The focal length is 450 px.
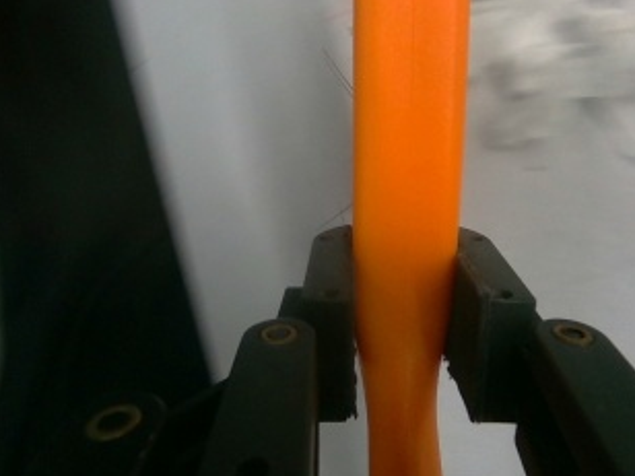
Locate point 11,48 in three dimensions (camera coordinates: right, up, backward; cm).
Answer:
(-14.2, 8.9, -22.2)

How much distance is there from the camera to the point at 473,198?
7.23 inches

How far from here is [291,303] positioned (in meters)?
0.088

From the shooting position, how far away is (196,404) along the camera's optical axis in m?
0.068

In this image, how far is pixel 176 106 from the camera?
0.208 meters

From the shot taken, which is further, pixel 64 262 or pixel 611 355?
pixel 64 262

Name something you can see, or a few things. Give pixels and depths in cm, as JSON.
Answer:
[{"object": "brush handle", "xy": [411, 198], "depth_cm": 8.6}]

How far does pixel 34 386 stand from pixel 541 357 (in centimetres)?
20.7

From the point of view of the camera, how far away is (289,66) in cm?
20.4

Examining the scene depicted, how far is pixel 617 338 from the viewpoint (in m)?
0.168

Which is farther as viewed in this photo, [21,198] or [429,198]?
[21,198]

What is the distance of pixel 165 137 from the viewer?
0.206 metres

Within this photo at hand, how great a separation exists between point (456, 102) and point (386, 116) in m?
0.014

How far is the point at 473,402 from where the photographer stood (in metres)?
0.077

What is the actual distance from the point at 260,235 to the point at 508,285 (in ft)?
0.425

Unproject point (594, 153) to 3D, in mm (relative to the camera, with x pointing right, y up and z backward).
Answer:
(119, 36, -181)

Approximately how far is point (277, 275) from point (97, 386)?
0.088 m

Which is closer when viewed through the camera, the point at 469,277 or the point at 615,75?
the point at 469,277
